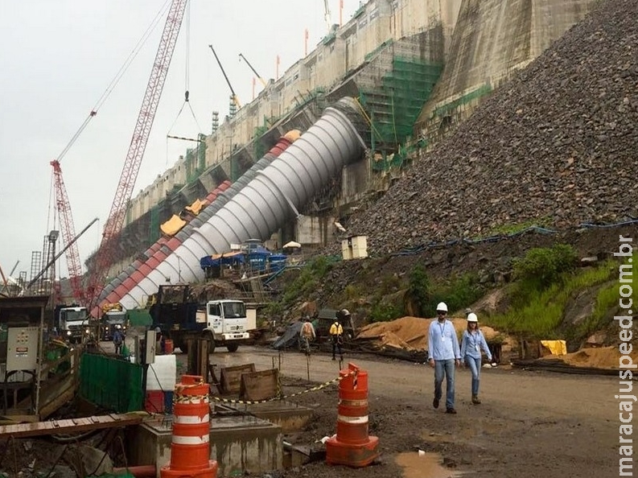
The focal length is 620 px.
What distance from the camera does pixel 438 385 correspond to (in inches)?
356

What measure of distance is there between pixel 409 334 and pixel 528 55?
27.7m

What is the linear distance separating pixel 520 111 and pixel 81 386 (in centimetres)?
2640

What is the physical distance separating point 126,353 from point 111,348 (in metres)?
15.1

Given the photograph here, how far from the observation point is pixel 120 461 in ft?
24.9

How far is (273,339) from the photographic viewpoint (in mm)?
26913

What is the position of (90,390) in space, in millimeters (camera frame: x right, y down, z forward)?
(-4117, 2733, 11131)

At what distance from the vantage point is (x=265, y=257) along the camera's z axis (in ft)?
140

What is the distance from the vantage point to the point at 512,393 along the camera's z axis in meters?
10.7

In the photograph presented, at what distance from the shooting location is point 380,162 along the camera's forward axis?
47.9 metres

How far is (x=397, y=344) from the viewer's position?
19.2 m

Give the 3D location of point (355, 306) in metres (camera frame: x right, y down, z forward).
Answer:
(1.45, 2.70, 24.82)

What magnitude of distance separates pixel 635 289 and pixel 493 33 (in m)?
34.3

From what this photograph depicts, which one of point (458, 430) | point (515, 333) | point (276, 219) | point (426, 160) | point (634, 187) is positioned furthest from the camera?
point (276, 219)

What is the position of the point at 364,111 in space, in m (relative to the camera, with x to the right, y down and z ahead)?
(3.76, -10.47, 50.67)

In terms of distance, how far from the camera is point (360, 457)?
6178 mm

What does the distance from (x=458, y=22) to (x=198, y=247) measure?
2800cm

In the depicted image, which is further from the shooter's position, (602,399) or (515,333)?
(515,333)

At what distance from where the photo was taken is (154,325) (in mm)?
25009

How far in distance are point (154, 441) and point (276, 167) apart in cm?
4414

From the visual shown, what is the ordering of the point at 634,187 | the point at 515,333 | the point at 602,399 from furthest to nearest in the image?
the point at 634,187
the point at 515,333
the point at 602,399

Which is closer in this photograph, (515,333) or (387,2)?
(515,333)
